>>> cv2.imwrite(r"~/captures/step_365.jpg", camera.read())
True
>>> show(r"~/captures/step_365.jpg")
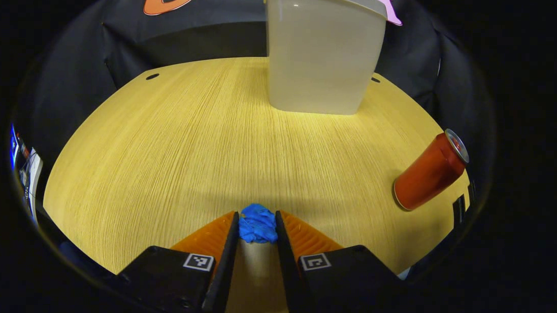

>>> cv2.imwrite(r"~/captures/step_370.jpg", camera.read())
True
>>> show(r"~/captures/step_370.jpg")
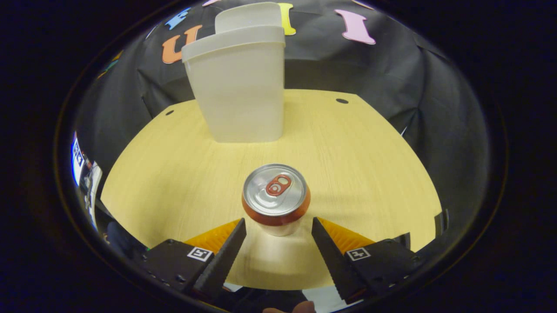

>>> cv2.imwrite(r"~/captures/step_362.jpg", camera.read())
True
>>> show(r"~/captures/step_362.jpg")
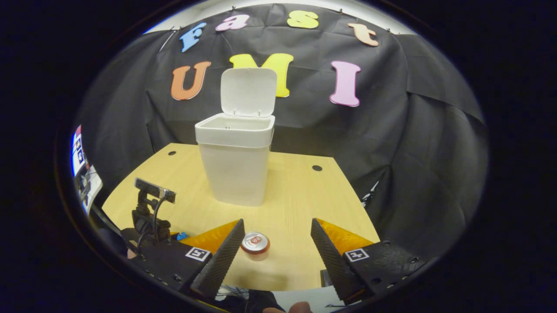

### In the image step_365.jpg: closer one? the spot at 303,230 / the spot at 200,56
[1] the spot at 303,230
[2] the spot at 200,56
1

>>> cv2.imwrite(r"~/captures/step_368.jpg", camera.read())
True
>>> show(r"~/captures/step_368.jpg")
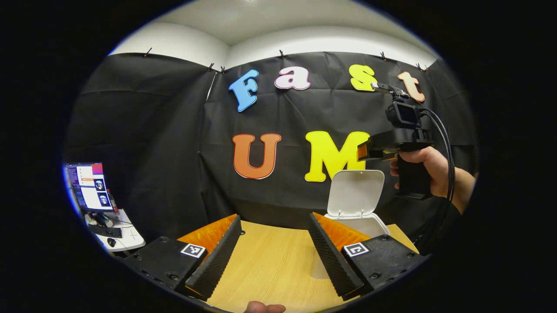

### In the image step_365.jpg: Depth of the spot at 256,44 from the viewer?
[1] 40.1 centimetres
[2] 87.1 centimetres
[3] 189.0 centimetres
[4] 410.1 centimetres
1

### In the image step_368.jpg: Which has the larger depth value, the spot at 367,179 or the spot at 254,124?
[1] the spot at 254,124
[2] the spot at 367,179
1

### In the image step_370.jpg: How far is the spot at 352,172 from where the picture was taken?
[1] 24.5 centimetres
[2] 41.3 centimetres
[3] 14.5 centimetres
1

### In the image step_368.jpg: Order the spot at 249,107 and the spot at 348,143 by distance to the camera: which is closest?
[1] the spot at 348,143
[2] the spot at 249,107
1

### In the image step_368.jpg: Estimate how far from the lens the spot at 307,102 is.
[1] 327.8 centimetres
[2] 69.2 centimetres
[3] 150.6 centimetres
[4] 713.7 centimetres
2

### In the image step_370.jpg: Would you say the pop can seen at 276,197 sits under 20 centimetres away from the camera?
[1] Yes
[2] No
1

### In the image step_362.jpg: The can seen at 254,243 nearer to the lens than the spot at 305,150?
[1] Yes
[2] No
1

